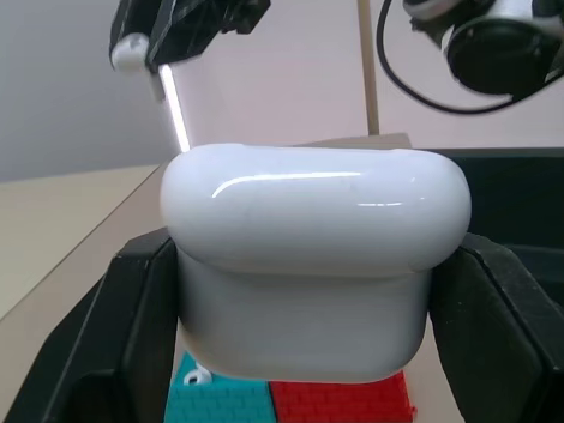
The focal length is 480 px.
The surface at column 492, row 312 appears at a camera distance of 7.0 centimetres.
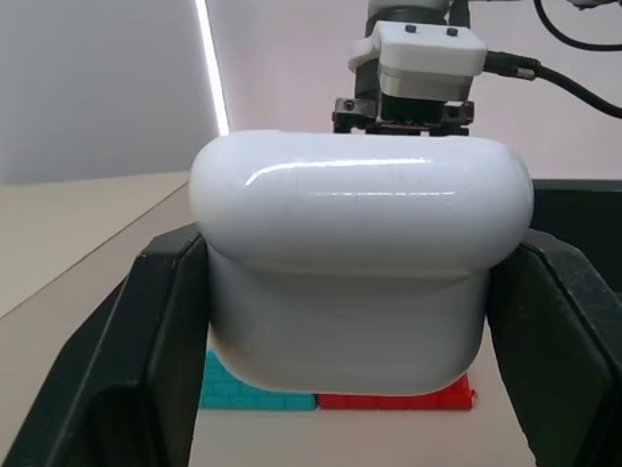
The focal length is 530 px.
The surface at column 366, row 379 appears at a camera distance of 9.6 centimetres.
